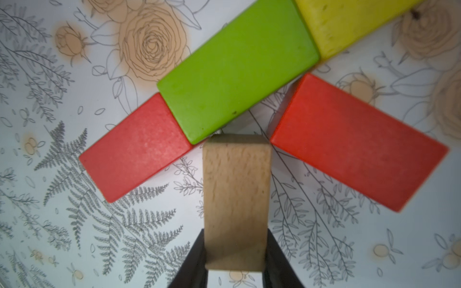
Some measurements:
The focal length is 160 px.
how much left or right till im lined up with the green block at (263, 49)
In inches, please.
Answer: right: 0.4 in
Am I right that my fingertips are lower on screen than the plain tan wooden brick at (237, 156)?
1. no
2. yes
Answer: 2
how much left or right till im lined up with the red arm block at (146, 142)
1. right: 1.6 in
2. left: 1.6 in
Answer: 2
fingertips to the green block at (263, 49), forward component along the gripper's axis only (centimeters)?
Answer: 0.9 cm
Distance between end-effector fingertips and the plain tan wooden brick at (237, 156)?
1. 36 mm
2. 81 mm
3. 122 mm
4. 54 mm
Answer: 4
